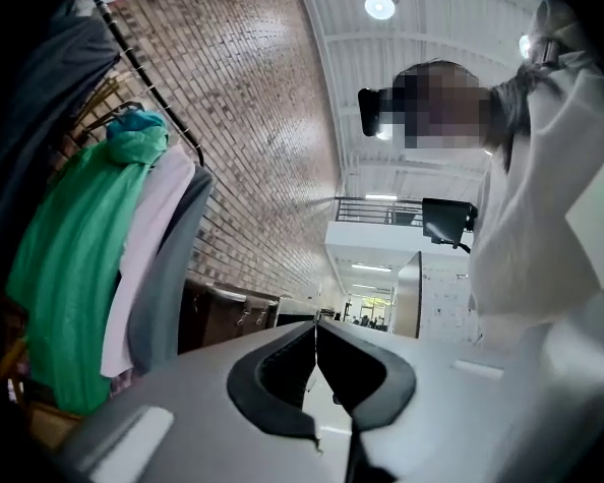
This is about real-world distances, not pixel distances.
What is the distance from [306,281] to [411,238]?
226.7 centimetres

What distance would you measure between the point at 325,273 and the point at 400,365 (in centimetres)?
386.7

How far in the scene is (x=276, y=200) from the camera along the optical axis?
4.824 ft

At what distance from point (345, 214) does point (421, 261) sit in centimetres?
255.4

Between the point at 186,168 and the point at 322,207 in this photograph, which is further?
the point at 322,207

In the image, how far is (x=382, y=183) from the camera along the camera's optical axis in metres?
4.38

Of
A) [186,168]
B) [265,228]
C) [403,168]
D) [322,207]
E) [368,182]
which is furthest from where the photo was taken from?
[368,182]

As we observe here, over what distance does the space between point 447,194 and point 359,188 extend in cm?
293.0

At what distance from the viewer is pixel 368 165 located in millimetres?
4170

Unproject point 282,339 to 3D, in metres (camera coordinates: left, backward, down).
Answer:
(0.012, -0.079, 0.056)

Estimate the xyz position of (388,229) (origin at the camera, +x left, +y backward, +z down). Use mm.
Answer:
(-1831, -2956, -268)

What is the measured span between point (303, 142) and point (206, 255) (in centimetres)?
185.3

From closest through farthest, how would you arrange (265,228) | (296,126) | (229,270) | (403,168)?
(229,270)
(265,228)
(296,126)
(403,168)

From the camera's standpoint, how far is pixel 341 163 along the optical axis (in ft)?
14.27

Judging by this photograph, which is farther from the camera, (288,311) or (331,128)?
(331,128)

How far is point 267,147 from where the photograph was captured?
1.24m

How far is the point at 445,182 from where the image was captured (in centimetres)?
333.8

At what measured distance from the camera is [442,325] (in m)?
1.49

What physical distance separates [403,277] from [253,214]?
203.7cm

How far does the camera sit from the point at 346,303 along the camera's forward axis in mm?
5319

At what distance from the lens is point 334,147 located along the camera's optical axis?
348.2 centimetres

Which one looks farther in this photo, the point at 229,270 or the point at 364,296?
the point at 364,296

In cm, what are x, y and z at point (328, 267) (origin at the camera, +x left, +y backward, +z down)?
(-73.6, -411.5, 72.6)
